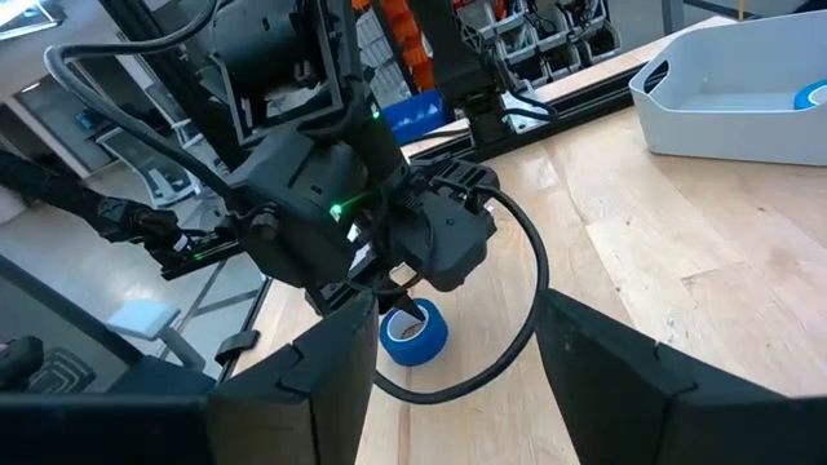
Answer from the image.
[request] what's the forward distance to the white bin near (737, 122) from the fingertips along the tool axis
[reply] ~288 mm.
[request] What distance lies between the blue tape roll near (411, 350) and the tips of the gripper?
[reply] ~273 mm.
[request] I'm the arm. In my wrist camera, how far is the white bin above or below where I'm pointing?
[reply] Up by 21 mm.
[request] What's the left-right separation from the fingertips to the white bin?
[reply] Right by 277 mm.
